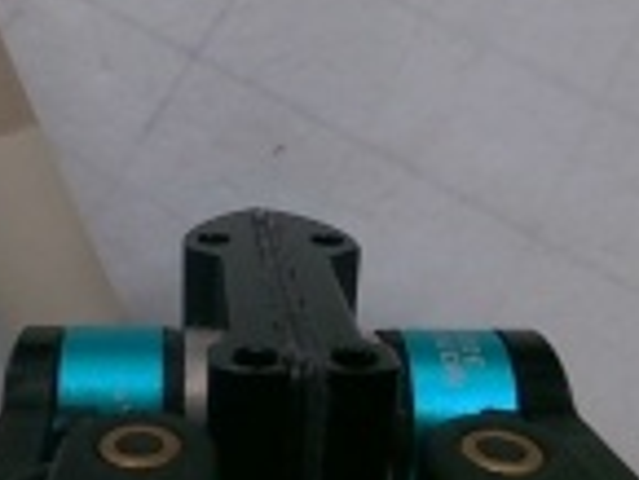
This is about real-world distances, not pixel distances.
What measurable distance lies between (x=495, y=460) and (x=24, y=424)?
0.037 meters

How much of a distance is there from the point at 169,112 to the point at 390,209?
1.19 inches

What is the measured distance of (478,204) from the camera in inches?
4.80

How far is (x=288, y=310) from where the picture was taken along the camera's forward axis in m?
0.082

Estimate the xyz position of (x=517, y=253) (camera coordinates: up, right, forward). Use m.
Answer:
(-0.002, 0.023, 0.121)

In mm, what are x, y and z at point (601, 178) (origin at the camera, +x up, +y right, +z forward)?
(8, 34, 125)

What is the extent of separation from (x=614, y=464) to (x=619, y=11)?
74 mm

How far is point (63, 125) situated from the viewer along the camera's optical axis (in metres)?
0.119

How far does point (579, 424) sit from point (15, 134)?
7.4 centimetres

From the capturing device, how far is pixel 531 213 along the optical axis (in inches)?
4.82

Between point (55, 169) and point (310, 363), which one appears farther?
point (55, 169)

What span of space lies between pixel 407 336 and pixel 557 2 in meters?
0.066

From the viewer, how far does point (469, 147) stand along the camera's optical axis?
124 millimetres

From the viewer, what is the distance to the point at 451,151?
124 millimetres

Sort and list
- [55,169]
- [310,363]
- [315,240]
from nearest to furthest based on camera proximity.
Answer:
1. [310,363]
2. [315,240]
3. [55,169]

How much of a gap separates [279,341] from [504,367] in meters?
0.019

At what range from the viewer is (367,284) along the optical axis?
11.8 centimetres

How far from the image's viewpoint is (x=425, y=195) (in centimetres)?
12.2

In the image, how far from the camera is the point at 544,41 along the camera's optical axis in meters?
0.129

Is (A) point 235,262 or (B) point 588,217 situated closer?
(A) point 235,262

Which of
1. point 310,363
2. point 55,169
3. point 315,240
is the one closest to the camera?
point 310,363

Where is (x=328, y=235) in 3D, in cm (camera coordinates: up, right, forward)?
(0.0, 0.1, 9.6)
